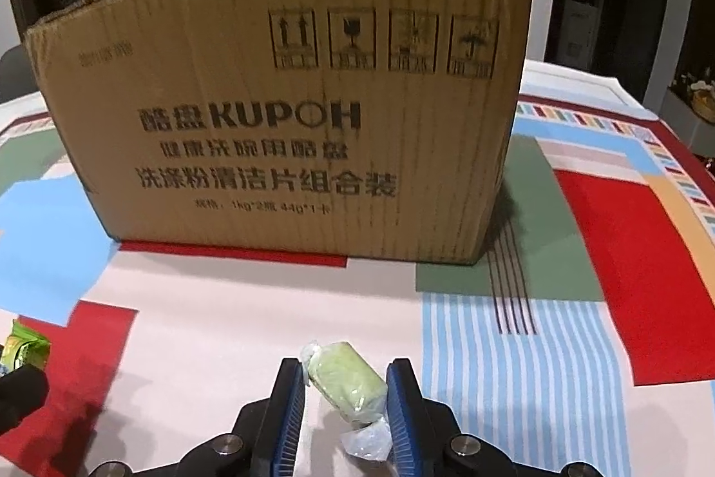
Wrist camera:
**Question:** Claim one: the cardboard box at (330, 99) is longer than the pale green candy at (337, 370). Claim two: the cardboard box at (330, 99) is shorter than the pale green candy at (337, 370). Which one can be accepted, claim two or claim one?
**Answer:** Claim one

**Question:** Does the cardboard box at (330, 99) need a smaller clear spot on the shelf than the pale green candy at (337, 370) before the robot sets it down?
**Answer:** No

